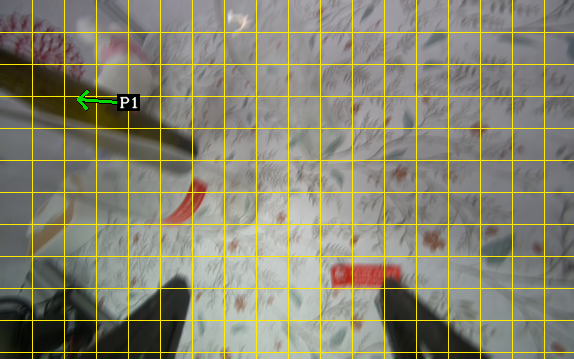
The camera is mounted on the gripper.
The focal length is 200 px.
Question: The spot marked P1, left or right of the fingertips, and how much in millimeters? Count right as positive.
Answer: -265

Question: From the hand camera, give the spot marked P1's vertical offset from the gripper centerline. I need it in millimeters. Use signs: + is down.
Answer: -55

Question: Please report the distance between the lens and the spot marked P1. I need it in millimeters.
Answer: 255

